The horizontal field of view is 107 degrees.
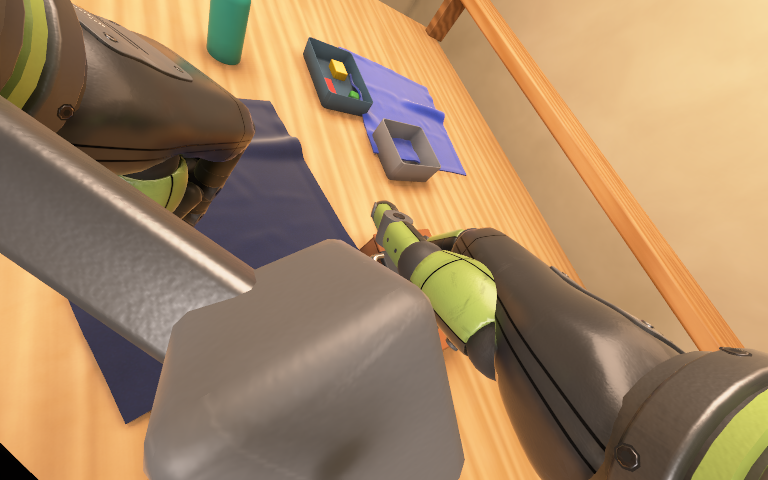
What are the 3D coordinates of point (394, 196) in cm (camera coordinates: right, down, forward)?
(2.3, -9.6, 63.1)

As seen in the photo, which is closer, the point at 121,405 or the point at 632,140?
the point at 121,405

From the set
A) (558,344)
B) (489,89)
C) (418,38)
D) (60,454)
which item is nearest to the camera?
(558,344)

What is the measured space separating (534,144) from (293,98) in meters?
1.57

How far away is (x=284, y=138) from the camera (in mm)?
516

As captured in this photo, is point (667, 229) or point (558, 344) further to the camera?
point (667, 229)

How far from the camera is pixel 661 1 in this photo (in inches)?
48.78

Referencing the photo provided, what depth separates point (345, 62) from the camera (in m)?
0.75

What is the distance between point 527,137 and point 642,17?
655 mm

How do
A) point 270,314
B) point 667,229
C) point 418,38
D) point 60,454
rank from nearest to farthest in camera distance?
point 270,314 → point 60,454 → point 418,38 → point 667,229

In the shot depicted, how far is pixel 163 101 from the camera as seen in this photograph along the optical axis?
91mm

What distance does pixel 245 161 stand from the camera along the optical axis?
0.46m

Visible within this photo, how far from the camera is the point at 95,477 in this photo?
243mm

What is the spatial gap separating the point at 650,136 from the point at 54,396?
1.94 m

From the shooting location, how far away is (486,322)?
90 mm

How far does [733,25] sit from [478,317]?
1865mm

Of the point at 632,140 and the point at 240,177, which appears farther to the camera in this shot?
the point at 632,140

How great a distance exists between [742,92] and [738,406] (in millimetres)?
1791

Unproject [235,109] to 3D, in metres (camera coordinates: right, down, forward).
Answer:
(-0.071, -0.062, 0.135)

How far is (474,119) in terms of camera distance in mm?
1108

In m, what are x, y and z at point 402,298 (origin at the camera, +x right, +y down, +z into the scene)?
(0.001, 0.005, 0.023)

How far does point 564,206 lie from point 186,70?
6.065ft

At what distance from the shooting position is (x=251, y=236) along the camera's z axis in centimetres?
40.9
